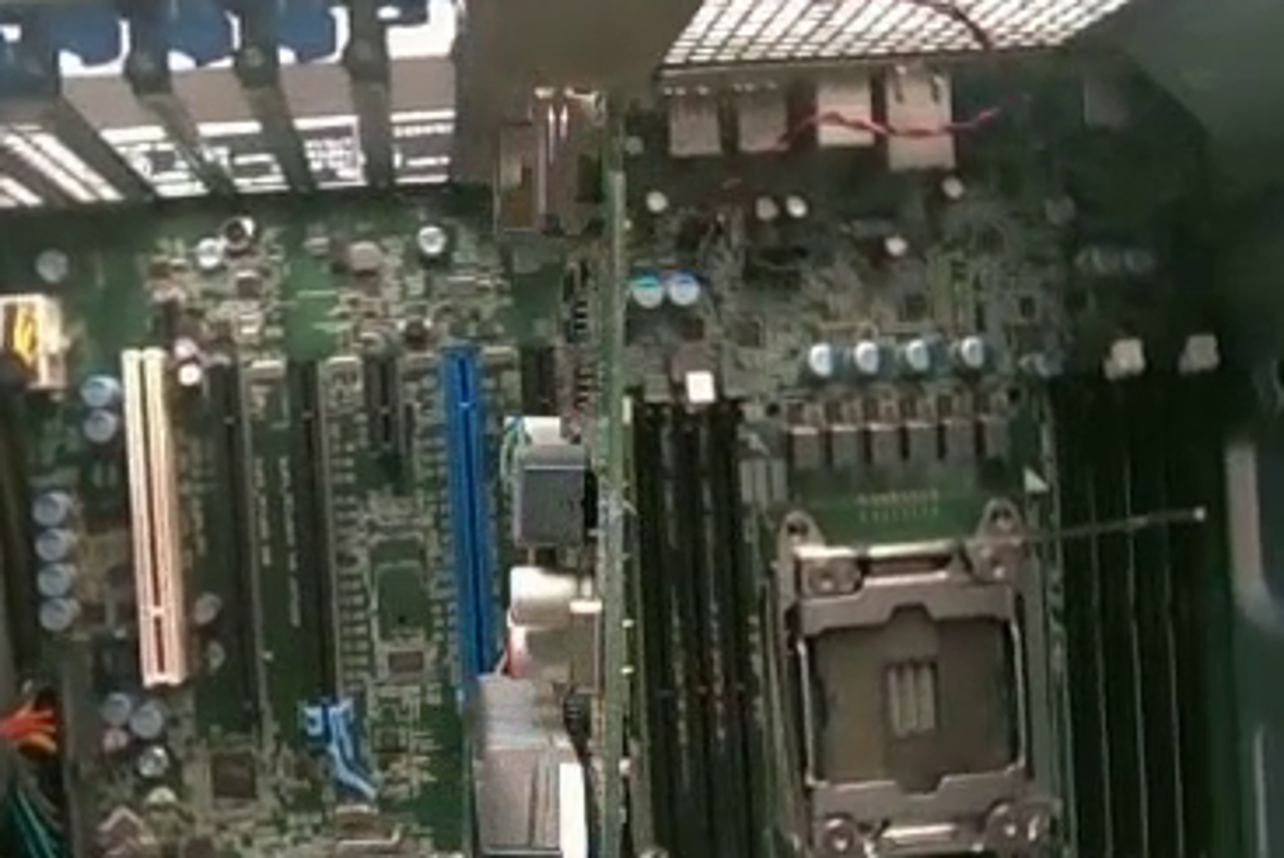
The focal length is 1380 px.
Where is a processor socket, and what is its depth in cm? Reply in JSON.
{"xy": [914, 670], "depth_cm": 37.0}
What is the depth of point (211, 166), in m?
0.32
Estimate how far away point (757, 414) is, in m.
0.37
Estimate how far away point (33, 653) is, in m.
0.36
